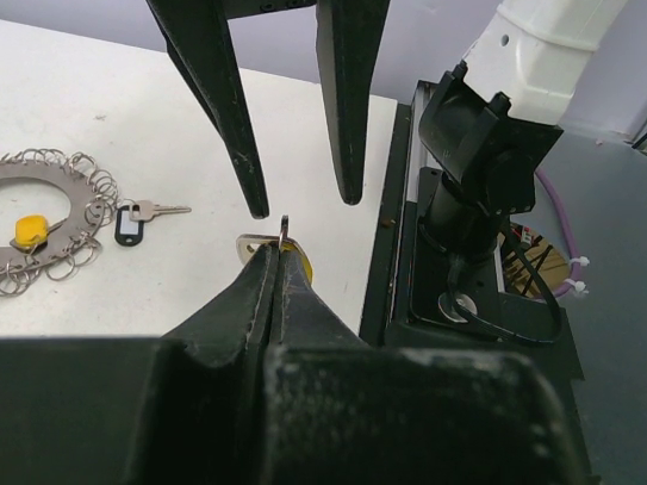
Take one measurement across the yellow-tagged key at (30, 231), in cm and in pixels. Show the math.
Real size ≈ 2.5 cm
Edges: (16, 231), (48, 231)
Size in pixels = 48 - 16 = 32 px
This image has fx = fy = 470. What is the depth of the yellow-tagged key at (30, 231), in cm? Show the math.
Depth = focal length × real size / size in pixels = 470 × 2.5 / 32 = 36.7 cm
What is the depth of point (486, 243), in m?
0.39
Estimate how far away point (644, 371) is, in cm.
34.1
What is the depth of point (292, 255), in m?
0.14
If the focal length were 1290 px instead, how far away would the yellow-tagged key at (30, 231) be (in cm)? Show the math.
Depth = focal length × real size / size in pixels = 1290 × 2.5 / 32 = 100.8 cm
